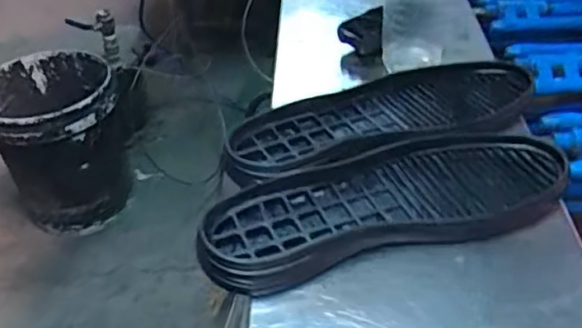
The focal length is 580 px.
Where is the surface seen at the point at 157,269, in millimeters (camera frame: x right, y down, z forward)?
(-328, 258, 1425)

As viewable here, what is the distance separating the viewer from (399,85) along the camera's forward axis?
568 millimetres

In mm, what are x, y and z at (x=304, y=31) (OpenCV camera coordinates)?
(22, -212, 930)

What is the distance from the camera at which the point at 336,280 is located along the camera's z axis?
1.299ft

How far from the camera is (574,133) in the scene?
55.1cm

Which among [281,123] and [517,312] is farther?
[281,123]

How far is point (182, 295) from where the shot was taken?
1347mm

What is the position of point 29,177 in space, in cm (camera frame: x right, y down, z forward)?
(-65.8, 3.4, 146.1)

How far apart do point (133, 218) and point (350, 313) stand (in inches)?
53.21

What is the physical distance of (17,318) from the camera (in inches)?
51.17

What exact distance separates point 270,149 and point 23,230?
1.319 meters

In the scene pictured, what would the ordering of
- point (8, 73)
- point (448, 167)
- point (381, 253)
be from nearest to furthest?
point (381, 253)
point (448, 167)
point (8, 73)

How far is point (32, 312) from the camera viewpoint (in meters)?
1.318

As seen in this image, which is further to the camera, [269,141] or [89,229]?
[89,229]

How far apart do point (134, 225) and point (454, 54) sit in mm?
1183

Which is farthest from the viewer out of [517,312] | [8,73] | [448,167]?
[8,73]

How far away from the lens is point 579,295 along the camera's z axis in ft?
1.212

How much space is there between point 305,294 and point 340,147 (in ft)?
0.425

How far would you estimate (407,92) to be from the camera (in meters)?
0.546

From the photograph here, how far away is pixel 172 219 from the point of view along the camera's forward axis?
1598mm

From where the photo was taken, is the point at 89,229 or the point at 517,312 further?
the point at 89,229

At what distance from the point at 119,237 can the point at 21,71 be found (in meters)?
0.496

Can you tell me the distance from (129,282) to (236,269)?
1.100 m
